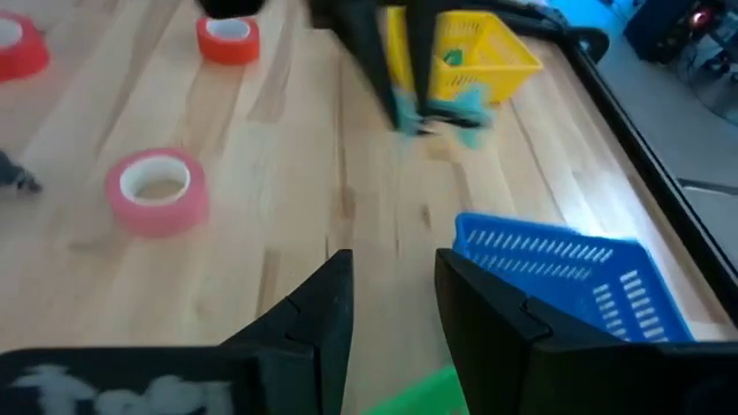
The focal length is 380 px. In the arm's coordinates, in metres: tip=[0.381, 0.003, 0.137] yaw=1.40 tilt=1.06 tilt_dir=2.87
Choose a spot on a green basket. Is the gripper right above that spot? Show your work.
Green basket: at (434, 397)
Spot straight below the gripper: (339, 393)
Gap right in the image ≈ 0.040 m
Gap up in the image ≈ -0.010 m
Image right, in the arm's axes = (cos(yaw), sin(yaw)) = (cos(1.40), sin(1.40)) = (0.170, 0.985)
Image up, in the arm's axes = (-sin(yaw), cos(yaw)) = (-0.985, 0.170)
Move = gap right × image right + gap up × image up = 0.040 × (0.170, 0.985) + (-0.010) × (-0.985, 0.170) = (0.017, 0.038) m
Target = tip + move = (0.381, 0.003) + (0.017, 0.038) = (0.398, 0.041) m
Distance to move = √(0.017² + 0.038²) = 0.042 m
Lined up (within 0.02 m)? 0.042 ≥ 0.02, so no
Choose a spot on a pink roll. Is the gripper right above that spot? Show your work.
Pink roll: at (155, 217)
Spot straight below the gripper: (339, 393)
Gap right in the image ≈ -0.127 m
Gap up in the image ≈ 0.092 m
Image right, in the arm's axes = (cos(yaw), sin(yaw)) = (cos(1.40), sin(1.40)) = (0.170, 0.985)
Image up, in the arm's axes = (-sin(yaw), cos(yaw)) = (-0.985, 0.170)
Move = gap right × image right + gap up × image up = -0.127 × (0.170, 0.985) + 0.092 × (-0.985, 0.170) = (-0.112, -0.109) m
Target = tip + move = (0.381, 0.003) + (-0.112, -0.109) = (0.269, -0.106) m
Distance to move = √((-0.112)² + (-0.109)²) = 0.156 m
Lined up (within 0.02 m)? 0.156 ≥ 0.02, so no
